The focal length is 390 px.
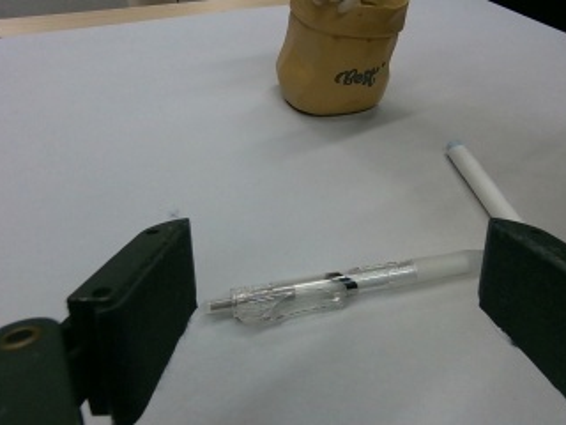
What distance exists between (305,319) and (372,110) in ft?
0.625

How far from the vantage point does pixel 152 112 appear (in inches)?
10.50

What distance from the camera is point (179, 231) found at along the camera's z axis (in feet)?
0.293

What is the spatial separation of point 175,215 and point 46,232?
5.9 centimetres

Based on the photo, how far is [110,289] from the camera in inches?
2.63

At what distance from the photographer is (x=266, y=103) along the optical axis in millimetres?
289

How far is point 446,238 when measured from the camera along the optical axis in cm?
20.6

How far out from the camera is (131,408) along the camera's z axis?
0.229 feet

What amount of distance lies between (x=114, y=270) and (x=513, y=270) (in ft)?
0.271

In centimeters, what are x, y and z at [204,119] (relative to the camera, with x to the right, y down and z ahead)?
(-5.3, -6.4, 26.7)

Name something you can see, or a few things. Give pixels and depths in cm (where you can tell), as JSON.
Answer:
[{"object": "clear pen", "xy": [349, 285]}, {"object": "pouch", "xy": [340, 54], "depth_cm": 24.5}, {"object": "white pen", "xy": [483, 183], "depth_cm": 22.6}]

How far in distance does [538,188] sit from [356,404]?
197 millimetres

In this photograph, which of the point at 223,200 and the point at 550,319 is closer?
the point at 550,319

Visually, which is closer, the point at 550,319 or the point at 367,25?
the point at 550,319

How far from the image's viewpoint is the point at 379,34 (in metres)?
0.243

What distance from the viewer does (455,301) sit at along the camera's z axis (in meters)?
0.177

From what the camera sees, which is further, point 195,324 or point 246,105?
point 246,105

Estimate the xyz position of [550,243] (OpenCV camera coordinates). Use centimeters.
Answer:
(5.6, 0.7, 7.7)
